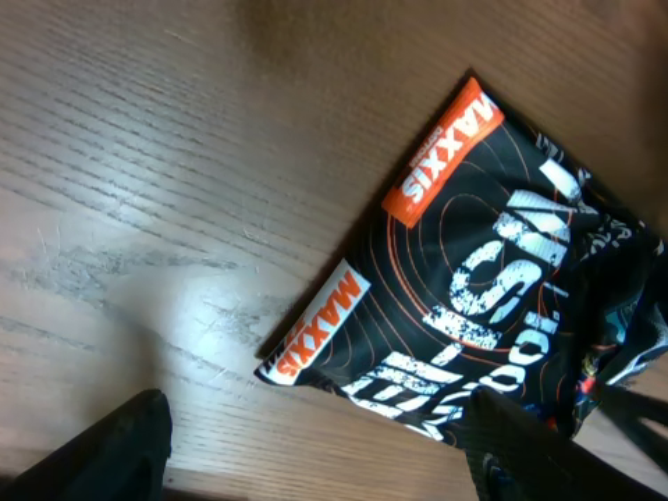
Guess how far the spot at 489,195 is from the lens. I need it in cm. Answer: Approximately 21.8 cm.
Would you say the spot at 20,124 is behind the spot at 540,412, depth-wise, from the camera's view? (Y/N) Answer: N
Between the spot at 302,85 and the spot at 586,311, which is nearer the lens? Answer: The spot at 302,85 sits closer.
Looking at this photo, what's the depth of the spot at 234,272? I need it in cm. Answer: 24.3 cm.
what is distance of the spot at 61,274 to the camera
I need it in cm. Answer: I'd estimate 22.3 cm.
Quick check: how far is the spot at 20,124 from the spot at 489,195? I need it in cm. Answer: I get 21.3 cm.
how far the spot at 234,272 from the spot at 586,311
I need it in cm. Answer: The distance is about 20.1 cm.
